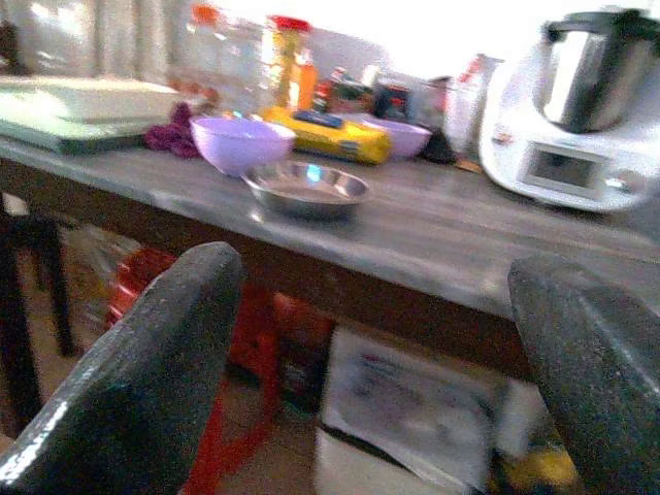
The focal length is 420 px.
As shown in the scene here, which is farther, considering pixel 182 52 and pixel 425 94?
pixel 182 52

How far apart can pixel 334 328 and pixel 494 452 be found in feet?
1.453

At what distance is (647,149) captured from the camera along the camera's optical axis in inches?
25.99

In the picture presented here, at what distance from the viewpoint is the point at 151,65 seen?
120.3 centimetres

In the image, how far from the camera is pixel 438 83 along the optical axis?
3.017 ft

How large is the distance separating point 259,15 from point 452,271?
98.0 cm

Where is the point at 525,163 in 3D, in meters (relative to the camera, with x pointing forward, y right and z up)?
(0.698, 0.327, 0.131)

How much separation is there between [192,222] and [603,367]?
17.59 inches

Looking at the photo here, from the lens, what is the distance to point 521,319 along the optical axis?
3.80 inches

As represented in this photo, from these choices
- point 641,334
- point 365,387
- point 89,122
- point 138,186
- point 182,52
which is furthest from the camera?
point 182,52

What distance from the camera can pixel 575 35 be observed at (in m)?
0.661

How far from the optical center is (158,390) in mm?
61

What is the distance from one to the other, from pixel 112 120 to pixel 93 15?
0.779m

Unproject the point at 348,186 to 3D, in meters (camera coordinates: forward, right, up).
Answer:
(0.537, 0.023, 0.071)

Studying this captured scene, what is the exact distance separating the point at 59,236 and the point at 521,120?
108.7 cm

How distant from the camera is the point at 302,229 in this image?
0.437 metres

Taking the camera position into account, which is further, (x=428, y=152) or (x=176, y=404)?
(x=428, y=152)

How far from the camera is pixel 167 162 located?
1.938 ft

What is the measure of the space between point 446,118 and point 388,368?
58.2 centimetres

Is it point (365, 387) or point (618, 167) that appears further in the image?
point (365, 387)

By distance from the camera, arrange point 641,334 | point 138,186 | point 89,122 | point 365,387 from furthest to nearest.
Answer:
point 365,387
point 89,122
point 138,186
point 641,334

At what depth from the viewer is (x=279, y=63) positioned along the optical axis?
101.8 centimetres

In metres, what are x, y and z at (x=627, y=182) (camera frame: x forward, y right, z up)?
(0.646, 0.462, 0.093)
